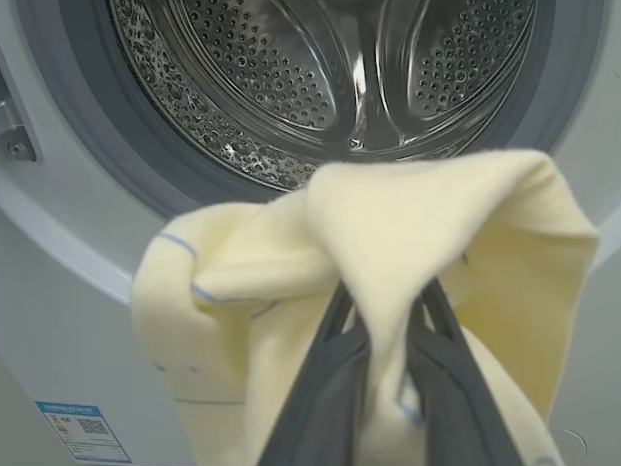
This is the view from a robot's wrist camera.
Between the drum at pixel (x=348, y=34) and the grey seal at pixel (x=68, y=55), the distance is 14.9 inches.
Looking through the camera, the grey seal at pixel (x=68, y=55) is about 12.0 inches away.
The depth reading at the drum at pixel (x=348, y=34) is 23.6 inches.
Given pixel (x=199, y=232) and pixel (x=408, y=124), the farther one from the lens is pixel (x=408, y=124).
